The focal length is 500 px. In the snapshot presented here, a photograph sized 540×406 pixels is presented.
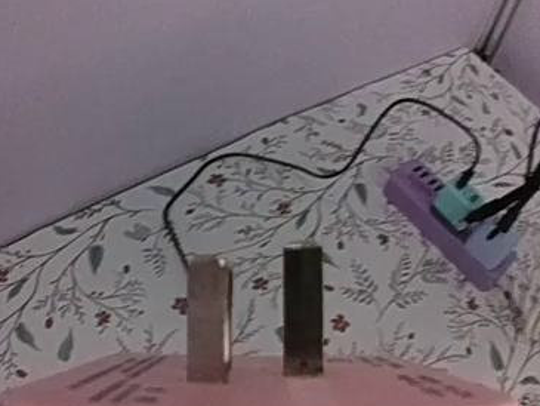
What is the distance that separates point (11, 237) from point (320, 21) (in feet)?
1.246

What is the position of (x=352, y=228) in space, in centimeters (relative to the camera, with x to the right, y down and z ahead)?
(8.4, 2.6, 51.0)

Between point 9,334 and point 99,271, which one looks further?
point 99,271

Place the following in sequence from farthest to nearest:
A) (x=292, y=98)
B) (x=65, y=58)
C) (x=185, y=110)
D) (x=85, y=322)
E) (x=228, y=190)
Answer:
(x=292, y=98), (x=228, y=190), (x=185, y=110), (x=85, y=322), (x=65, y=58)

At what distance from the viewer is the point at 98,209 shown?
48.1 centimetres

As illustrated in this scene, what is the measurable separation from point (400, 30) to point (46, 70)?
17.44 inches

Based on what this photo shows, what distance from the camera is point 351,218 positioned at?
51.6cm

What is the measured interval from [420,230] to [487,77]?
0.346m

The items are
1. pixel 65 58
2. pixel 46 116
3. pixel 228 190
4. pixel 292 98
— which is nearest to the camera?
pixel 65 58

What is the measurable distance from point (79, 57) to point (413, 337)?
1.230 feet

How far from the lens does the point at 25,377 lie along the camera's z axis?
1.218 ft

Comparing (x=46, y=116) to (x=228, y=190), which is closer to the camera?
(x=46, y=116)

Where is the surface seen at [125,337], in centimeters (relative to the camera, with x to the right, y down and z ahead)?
(-12.3, 11.4, 40.9)

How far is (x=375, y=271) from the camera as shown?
1.582ft

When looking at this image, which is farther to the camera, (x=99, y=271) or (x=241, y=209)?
(x=241, y=209)

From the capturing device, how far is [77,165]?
0.437 meters

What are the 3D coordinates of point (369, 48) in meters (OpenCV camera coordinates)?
(0.123, -0.190, 0.595)

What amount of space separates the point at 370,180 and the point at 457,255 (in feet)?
0.423

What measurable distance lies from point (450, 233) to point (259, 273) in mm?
195

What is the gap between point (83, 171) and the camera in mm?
447

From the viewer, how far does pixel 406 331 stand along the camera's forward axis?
0.448 metres

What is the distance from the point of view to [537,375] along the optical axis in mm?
434

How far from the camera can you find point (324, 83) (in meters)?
0.590
